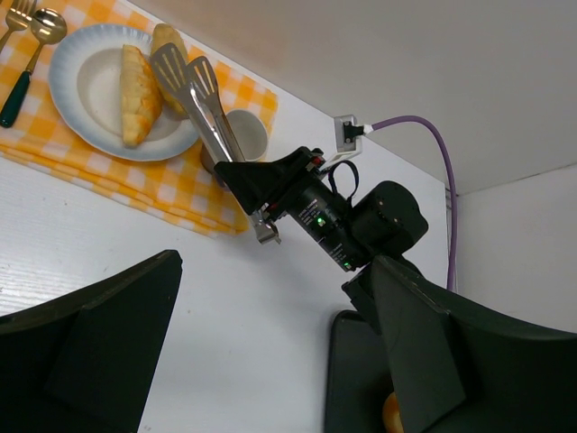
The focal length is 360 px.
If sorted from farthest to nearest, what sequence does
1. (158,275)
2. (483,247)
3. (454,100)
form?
(483,247) → (454,100) → (158,275)

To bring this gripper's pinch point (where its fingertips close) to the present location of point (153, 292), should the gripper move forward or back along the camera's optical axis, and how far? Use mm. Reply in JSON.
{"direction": "back", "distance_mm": 30}

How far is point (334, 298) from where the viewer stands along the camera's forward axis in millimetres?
690

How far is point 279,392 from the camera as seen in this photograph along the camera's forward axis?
1.887 ft

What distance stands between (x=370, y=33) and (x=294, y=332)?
514 mm

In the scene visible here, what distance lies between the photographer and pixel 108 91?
50.2cm

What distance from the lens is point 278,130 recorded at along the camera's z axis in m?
0.696

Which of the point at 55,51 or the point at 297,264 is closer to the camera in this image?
the point at 55,51

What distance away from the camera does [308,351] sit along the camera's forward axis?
24.70 inches

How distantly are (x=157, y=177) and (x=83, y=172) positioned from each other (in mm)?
97

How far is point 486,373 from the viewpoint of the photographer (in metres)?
0.066

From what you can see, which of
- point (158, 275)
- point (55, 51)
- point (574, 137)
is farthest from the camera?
point (574, 137)

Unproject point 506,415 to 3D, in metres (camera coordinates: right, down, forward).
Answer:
(0.040, 0.036, 0.065)

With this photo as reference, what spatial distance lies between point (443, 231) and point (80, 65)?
0.900 m

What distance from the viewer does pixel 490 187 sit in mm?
1017

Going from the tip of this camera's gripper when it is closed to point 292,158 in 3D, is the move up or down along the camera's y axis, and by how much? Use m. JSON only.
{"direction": "up", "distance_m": 0.085}

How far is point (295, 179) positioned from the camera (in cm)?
39.9

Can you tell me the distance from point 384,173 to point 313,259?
32.9 centimetres

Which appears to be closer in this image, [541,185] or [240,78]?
[240,78]

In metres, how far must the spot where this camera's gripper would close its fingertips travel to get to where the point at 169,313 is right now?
0.047

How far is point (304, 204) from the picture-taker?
1.341 feet

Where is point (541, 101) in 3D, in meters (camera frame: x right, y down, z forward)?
(0.481, -0.225, 0.666)

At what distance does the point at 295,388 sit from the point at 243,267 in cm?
22.2

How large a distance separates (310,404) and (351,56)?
1.997 ft

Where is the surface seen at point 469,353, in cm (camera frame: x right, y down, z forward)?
(3.7, 2.7, 7.2)

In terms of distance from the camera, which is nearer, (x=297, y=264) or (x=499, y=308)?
(x=297, y=264)

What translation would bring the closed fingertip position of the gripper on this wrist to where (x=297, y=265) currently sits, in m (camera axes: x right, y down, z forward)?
(0.023, 0.068, 0.506)
